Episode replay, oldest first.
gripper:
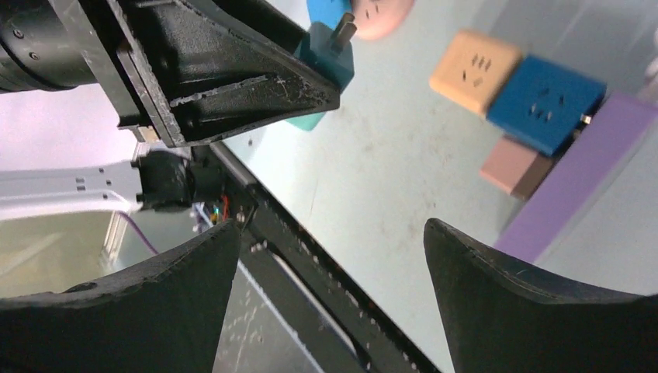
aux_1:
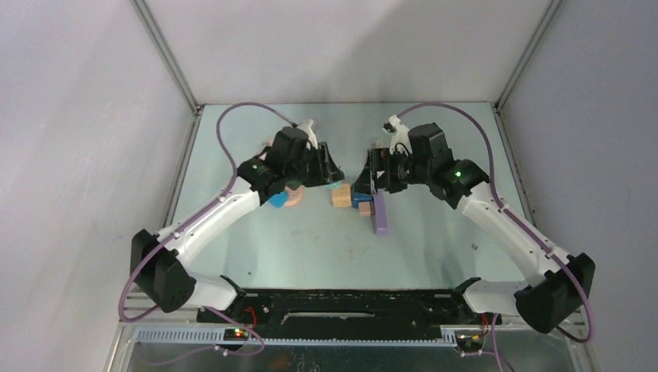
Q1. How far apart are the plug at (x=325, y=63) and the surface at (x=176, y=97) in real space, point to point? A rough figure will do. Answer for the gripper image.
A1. about 0.07 meters

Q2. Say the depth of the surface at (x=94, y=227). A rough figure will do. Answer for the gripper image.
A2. about 0.90 meters

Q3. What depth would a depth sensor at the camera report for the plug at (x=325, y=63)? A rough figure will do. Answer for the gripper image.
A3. about 0.16 meters

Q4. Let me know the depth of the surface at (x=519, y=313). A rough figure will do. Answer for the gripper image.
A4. about 0.07 meters

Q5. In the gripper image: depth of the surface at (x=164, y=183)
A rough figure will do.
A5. about 0.47 meters

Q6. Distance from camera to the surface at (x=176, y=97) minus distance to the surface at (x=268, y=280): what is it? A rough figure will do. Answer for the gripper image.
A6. about -0.38 meters

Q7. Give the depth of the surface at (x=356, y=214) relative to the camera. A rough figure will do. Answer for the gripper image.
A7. about 0.43 meters

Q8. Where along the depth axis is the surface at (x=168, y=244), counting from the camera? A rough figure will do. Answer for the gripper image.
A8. about 0.71 meters

